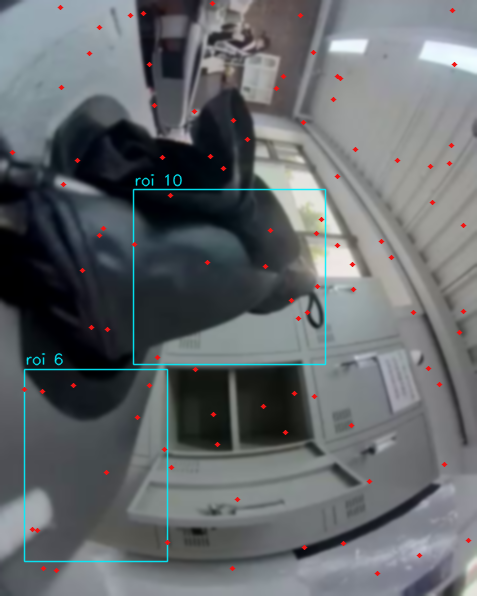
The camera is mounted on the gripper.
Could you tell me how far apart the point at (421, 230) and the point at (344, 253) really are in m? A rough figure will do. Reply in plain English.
Taking depth into account, the point at (421, 230) and the point at (344, 253) are 0.9 m apart.

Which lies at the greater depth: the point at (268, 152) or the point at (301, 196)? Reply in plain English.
Ranking the point at (268, 152) and the point at (301, 196) by depth, the farther comes out as the point at (268, 152).

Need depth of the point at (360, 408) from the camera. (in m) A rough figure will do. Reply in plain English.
Seen from the camera, the point at (360, 408) lies at a depth of 0.6 m.

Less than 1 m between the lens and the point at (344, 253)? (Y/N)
N

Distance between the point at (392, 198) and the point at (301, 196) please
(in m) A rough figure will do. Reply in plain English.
Taking depth into account, the point at (392, 198) and the point at (301, 196) are 1.2 m apart.

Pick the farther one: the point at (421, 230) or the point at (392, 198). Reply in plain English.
Comparing the point at (392, 198) and the point at (421, 230), the more distant object is the point at (392, 198).

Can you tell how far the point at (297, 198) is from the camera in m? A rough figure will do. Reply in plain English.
The camera's distance to the point at (297, 198) comes out to 2.3 m.

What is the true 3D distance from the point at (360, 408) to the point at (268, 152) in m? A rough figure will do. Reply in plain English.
The distance of the point at (360, 408) from the point at (268, 152) is about 3.7 m.

